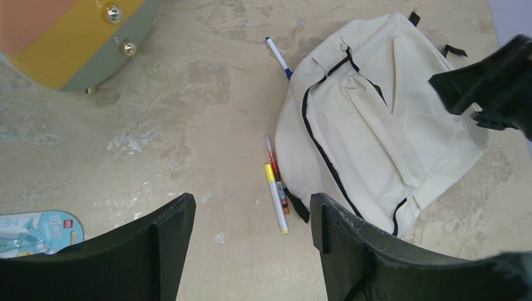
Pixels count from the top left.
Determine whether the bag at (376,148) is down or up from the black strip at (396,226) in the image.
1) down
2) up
2

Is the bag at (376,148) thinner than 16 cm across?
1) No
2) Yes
1

